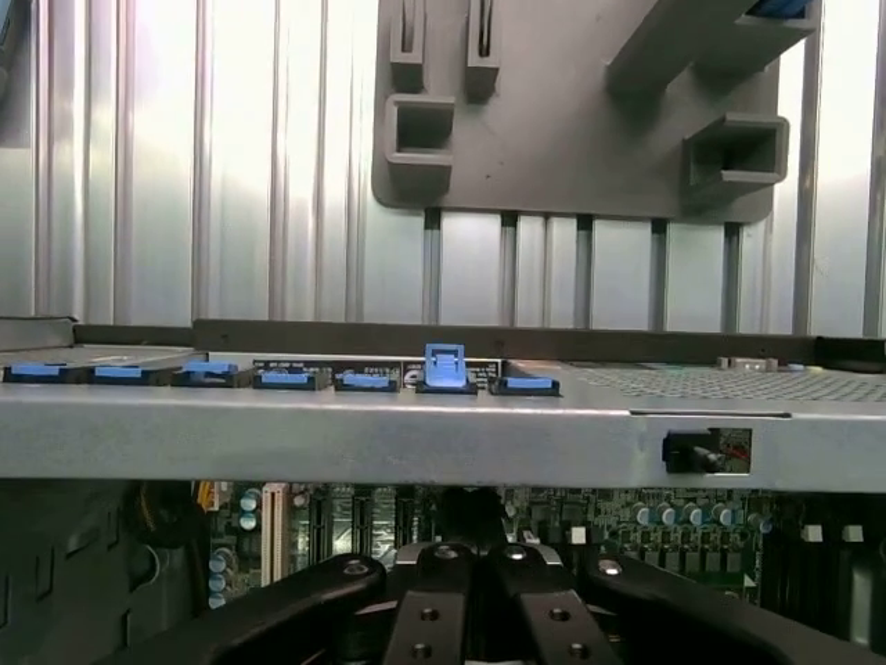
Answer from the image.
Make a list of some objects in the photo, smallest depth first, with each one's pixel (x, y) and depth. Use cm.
1. black plastic connector: [695, 452]; 11.1 cm
2. blue plastic latch: [33, 370]; 13.2 cm
3. black plastic connector: [130, 376]; 13.2 cm
4. blue plastic latch: [107, 371]; 13.3 cm
5. black plastic connector: [78, 374]; 13.4 cm
6. blue plastic latch: [272, 377]; 13.5 cm
7. black plastic connector: [194, 374]; 13.5 cm
8. blue plastic latch: [348, 380]; 13.6 cm
9. black plastic connector: [505, 383]; 13.6 cm
10. black plastic connector: [345, 383]; 13.6 cm
11. blue plastic latch: [194, 366]; 13.6 cm
12. blue plastic latch: [511, 383]; 13.6 cm
13. black plastic connector: [317, 381]; 13.6 cm
14. blue plastic latch: [445, 365]; 14.8 cm
15. green circuit board: [713, 539]; 26.9 cm
16. gray plastic tool holder: [611, 108]; 27.7 cm

